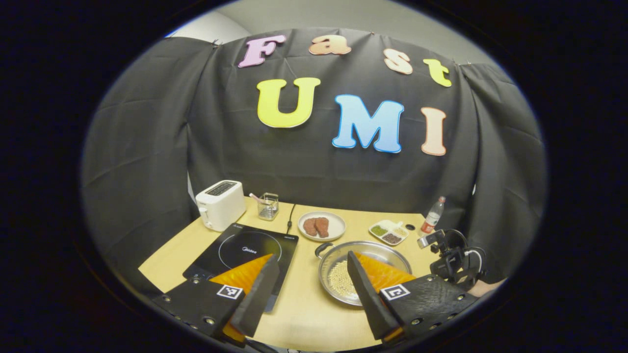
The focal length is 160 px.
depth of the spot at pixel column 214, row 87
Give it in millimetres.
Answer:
It's roughly 726 mm from the lens.
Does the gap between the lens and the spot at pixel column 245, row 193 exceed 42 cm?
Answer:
Yes
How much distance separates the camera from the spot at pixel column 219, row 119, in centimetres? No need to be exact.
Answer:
Estimated at 80 cm.
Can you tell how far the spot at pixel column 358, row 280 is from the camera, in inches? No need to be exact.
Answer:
The camera is 4 in from the spot at pixel column 358, row 280.
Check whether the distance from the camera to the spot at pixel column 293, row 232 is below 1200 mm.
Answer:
Yes
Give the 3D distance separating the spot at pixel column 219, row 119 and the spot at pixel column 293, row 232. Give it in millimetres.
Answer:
The distance is about 887 mm.
